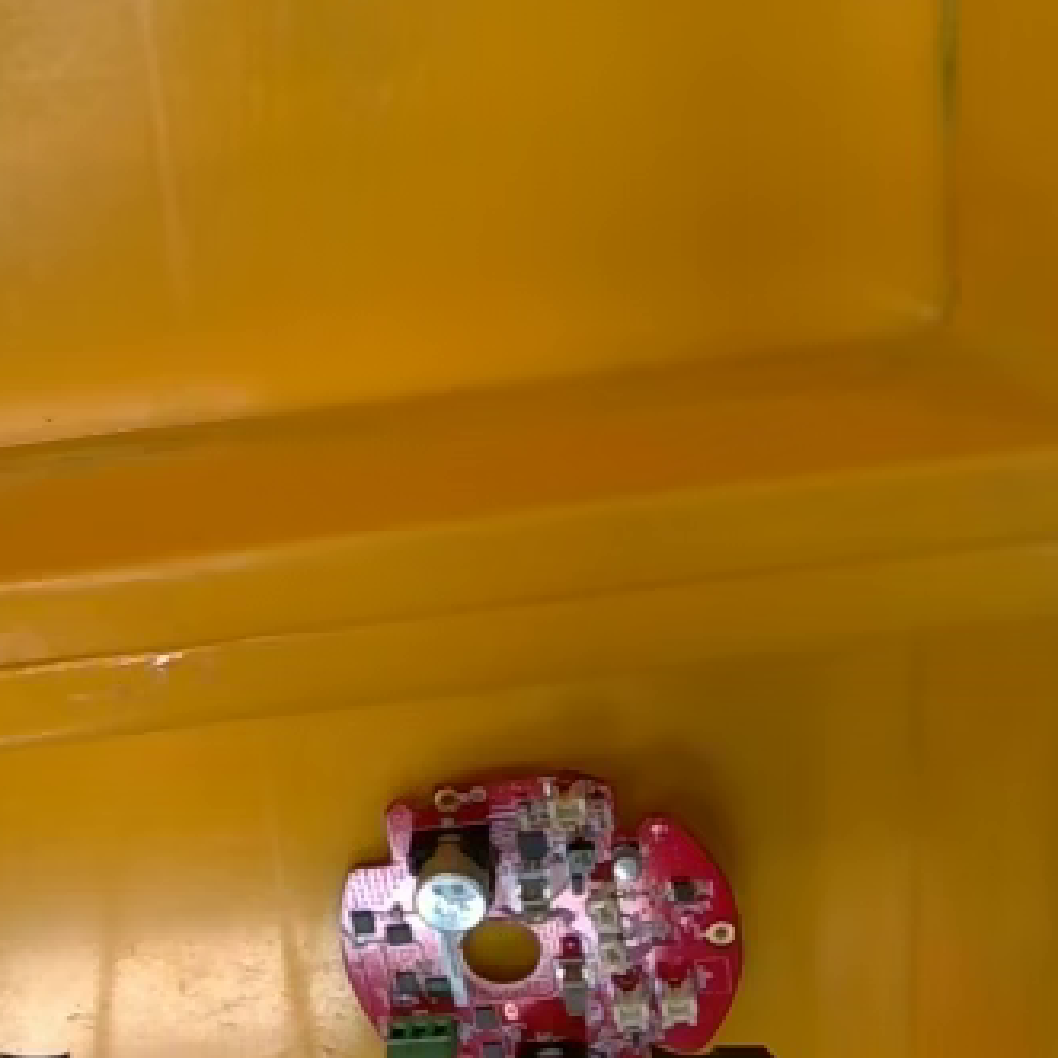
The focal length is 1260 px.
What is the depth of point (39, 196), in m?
0.242
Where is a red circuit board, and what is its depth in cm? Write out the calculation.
Position in the image: (621, 947)
Opposite edges: (343, 942), (739, 942)
Size in the image = 739 - 343 = 396 px
Actual size ≈ 9.0 cm
Depth = focal length · actual size / size in the image = 1260 · 9.0 / 396 = 28.6 cm
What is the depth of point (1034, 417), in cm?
20.9
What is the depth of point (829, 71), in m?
0.240
